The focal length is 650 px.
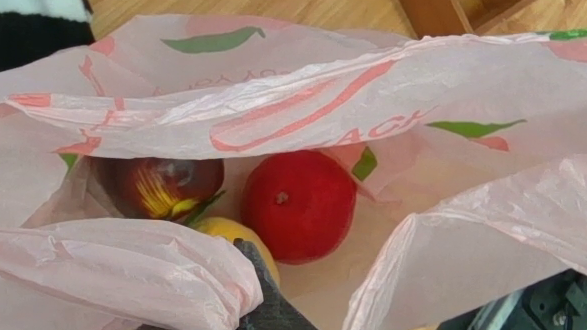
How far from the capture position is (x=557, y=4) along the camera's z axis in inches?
25.43

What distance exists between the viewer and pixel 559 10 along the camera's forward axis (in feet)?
2.122

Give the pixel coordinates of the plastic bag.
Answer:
[517,154]

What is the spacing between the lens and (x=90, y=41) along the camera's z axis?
372 mm

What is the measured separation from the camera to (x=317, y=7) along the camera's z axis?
19.91 inches

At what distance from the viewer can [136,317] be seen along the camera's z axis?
97mm

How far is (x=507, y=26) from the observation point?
60.7cm

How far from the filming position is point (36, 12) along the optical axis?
360mm

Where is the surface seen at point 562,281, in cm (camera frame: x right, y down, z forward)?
(23.1, 10.1, 58.4)

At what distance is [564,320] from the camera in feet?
1.891
